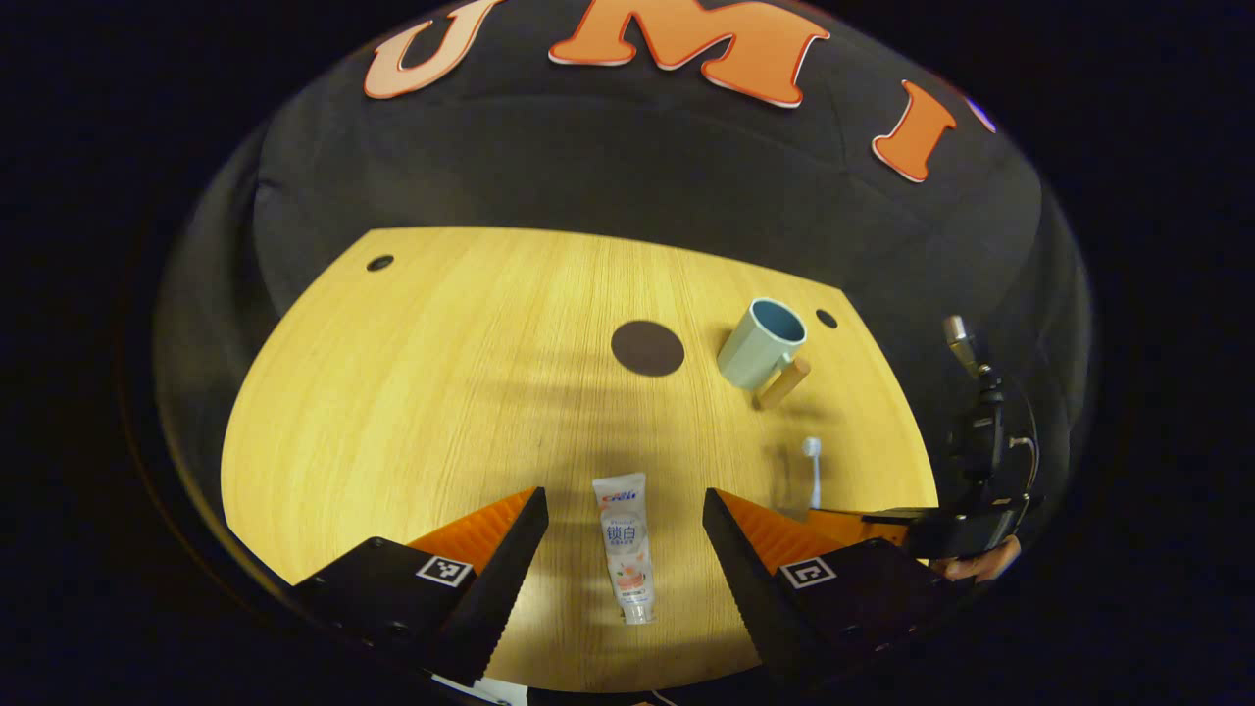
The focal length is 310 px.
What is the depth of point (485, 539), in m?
0.090
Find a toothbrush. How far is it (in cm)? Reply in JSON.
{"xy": [813, 471], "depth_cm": 34.6}
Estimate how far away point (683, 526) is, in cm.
28.5
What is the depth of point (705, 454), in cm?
34.6
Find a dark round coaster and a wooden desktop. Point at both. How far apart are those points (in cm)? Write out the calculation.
Dark round coaster: pixel (647, 347), depth ≈ 42.8 cm
Wooden desktop: pixel (441, 392), depth ≈ 32.4 cm
Difference across the image ≈ 25.5 cm
Depth difference = 42.8 - 32.4 = 10.4 cm
Straight-line distance = sqrt(difference across the image^2 + depth difference^2) = sqrt(25.5^2 + 10.4^2) = 27.5 cm
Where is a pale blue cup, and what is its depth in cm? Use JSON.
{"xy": [762, 343], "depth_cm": 33.6}
